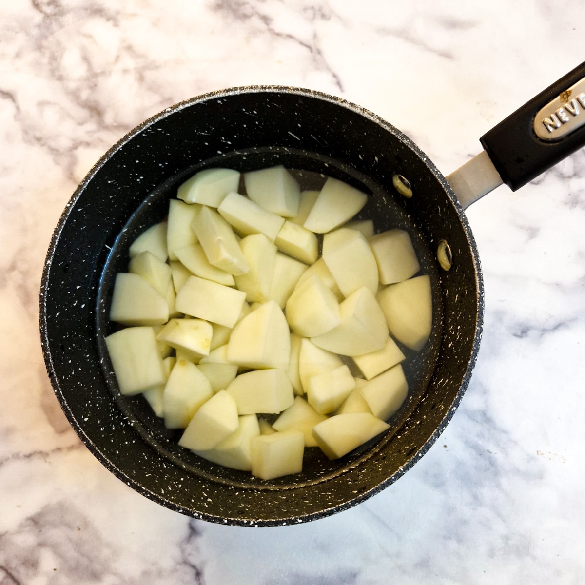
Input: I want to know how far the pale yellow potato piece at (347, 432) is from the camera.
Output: About 39.3 centimeters from the camera.
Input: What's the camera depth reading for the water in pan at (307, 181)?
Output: 42.4 centimeters or so.
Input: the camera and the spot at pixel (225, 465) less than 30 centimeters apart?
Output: no
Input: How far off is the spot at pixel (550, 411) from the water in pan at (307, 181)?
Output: Close to 16.6 centimeters.
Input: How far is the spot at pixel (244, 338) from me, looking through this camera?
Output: Its depth is about 39.6 centimeters.
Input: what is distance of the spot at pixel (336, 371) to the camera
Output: Roughly 40.0 centimeters.
